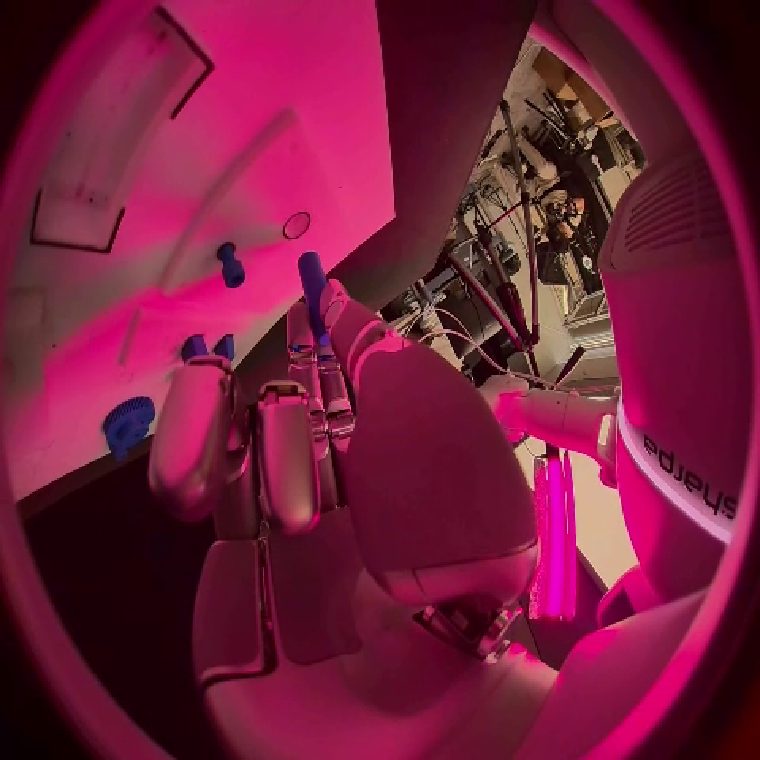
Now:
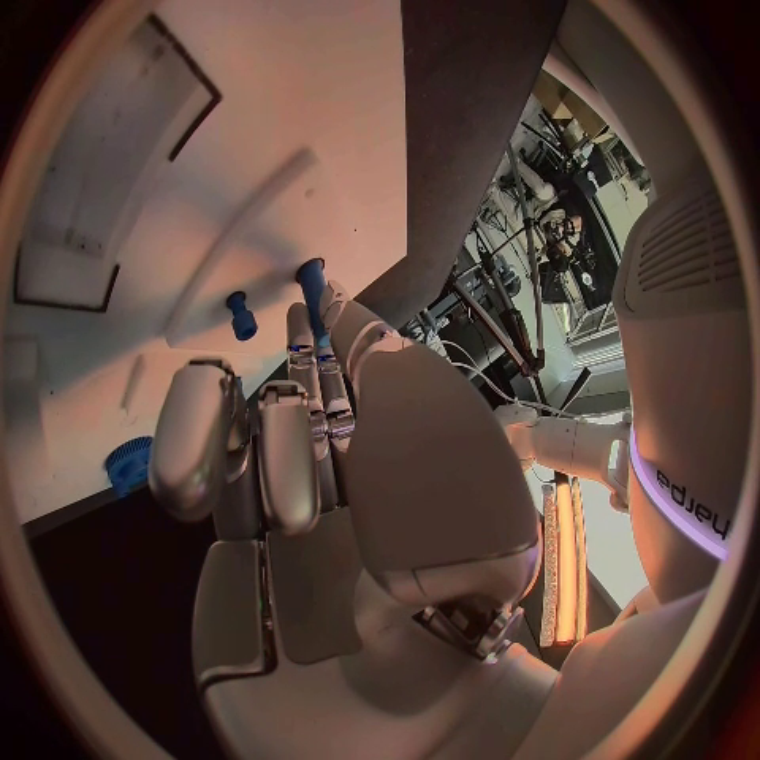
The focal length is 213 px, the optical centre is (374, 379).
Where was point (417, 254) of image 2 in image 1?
[407, 219]
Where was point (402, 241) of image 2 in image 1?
[390, 202]
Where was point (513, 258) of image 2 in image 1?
[513, 236]
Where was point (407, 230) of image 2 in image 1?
[395, 192]
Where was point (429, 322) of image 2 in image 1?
[426, 296]
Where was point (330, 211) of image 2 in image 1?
[314, 168]
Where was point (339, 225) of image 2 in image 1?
[324, 182]
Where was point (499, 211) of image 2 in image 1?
[500, 188]
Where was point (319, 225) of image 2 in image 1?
[304, 181]
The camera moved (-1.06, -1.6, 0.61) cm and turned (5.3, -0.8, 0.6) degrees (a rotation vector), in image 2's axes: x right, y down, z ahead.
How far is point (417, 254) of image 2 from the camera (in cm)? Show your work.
In image 1: (407, 219)
Lens distortion: too large to triangulate
Depth by eye ≈ 25.4 cm
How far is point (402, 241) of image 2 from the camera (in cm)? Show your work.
In image 1: (390, 202)
Lens distortion: too large to triangulate
Depth by eye ≈ 20.1 cm
